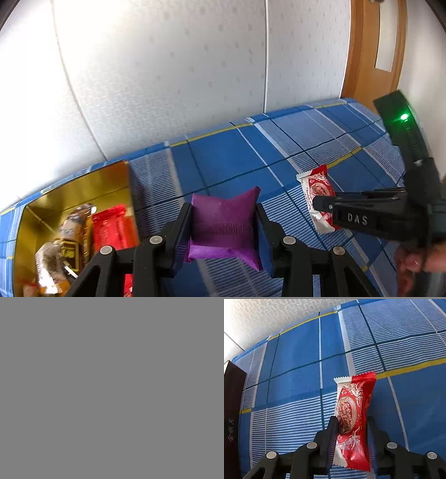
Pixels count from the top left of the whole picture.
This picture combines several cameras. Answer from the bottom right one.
Input: From the camera's viewpoint, is the red-and-white sweet at column 353, row 417 closer in than point column 425, row 346? True or false?
Output: true
Input: Tell me how far into the scene point column 413, row 442 sits, measured from the camera. (Unit: meters)
Output: 0.10 meters
Input: Depth of point column 294, row 416 from the viewer? (Unit: meters)
Output: 0.16 meters
Input: If you measured straight from the red-and-white sweet at column 353, row 417 to point column 413, row 442 with a ruler, what would you get? (Unit: meters)
Output: 0.06 meters
Input: how much further back is point column 334, row 313 compared to point column 360, row 365
(Unit: meters)
Output: 0.07 meters
Input: Checking: how far is point column 414, row 352 from my camera right now? (Unit: meters)
Output: 0.14 meters
Input: At what distance from the camera does point column 427, row 327 appear? (Unit: meters)
Output: 0.14 meters
